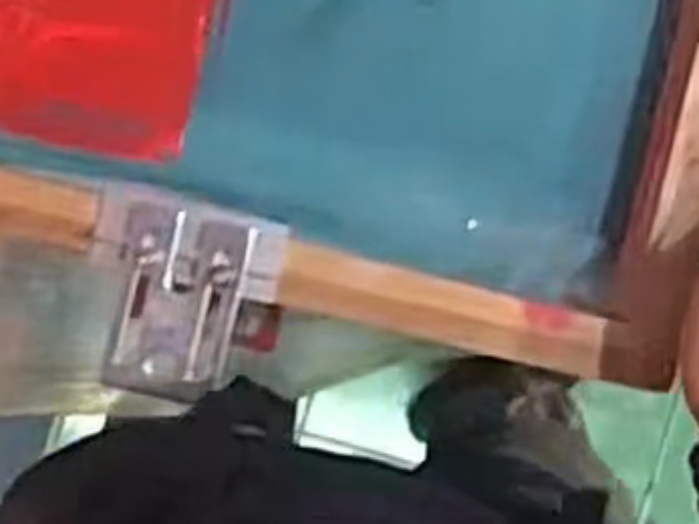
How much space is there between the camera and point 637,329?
2.011ft

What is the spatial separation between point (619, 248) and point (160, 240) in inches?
8.65

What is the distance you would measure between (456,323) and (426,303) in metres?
0.016

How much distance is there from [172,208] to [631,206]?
0.220 meters

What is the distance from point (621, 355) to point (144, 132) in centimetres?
24.5

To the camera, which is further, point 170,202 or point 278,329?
point 278,329

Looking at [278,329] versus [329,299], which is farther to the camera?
[278,329]

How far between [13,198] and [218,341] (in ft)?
0.354

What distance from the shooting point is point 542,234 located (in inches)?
25.25

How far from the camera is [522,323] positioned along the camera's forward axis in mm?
599

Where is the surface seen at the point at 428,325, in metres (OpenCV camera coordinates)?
(0.036, 0.029, 0.607)

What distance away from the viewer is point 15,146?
615 millimetres

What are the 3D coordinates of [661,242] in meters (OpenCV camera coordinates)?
(0.142, -0.009, 0.604)

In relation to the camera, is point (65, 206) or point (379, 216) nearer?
point (65, 206)

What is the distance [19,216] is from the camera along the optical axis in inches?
22.93

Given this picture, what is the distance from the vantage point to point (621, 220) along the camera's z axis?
25.16 inches

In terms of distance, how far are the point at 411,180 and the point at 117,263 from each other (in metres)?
0.149

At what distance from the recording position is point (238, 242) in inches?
23.09

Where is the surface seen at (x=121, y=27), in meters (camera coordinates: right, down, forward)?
(-0.105, -0.109, 0.622)

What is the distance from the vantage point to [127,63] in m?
0.622

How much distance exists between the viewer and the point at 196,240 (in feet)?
1.923
